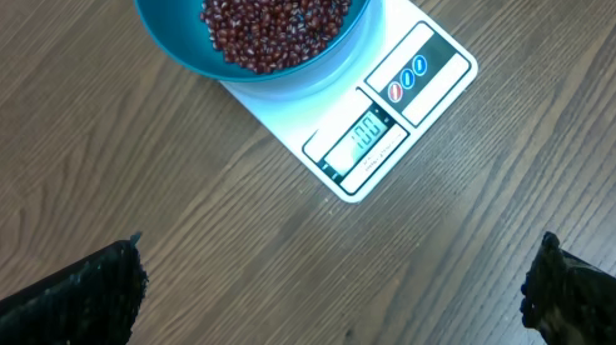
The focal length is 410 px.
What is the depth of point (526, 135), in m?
0.321
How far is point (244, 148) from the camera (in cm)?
34.8
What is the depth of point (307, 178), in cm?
33.7
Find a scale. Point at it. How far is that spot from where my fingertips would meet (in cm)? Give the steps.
Where the fingertips would meet: pixel (338, 265), depth ≈ 9.5 cm
Scale: pixel (349, 109), depth ≈ 32.1 cm
Forward = object depth − fingertip depth = 32.1 − 9.5 = 22.6 cm
Right of the fingertips ≈ 0.7 cm
Down from the fingertips ≈ -4.3 cm
Straight-line distance = √(forward² + right² + down²) = √(22.6² + 0.7² + (-4.3)²) = 23.0 cm
